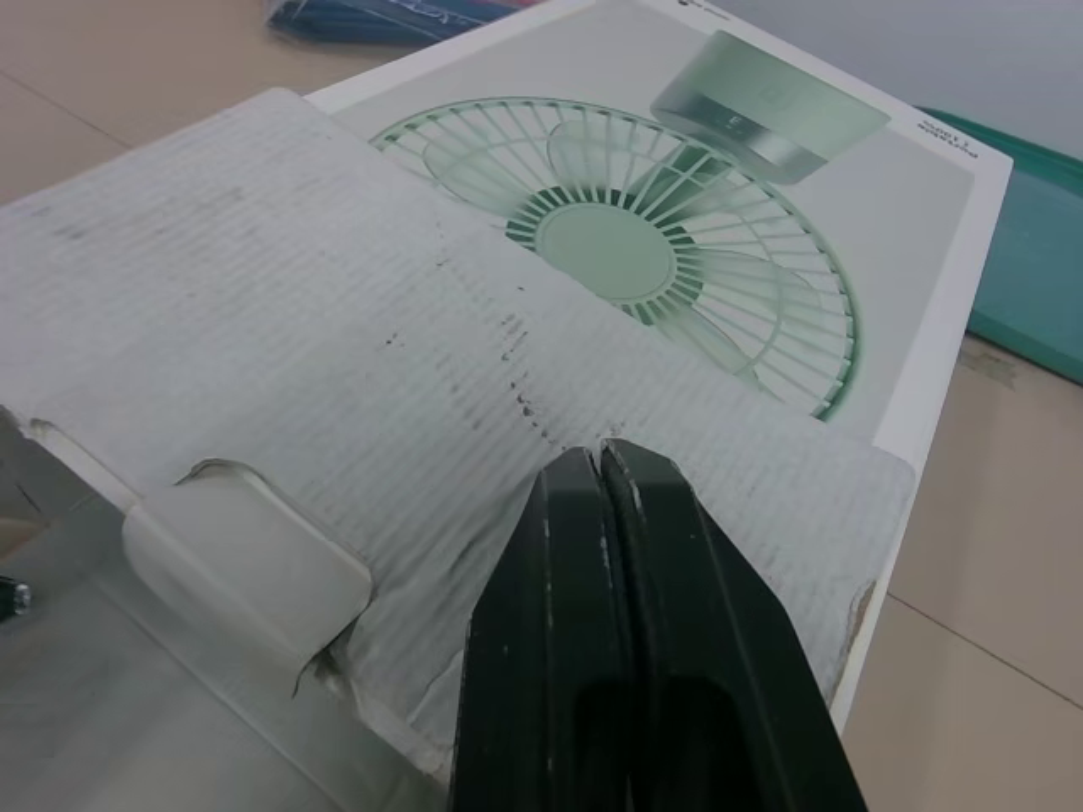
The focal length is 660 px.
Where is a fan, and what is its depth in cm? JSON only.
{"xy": [626, 202], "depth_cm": 14.8}
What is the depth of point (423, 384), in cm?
10.7
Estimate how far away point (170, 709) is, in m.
0.145
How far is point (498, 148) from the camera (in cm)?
15.1
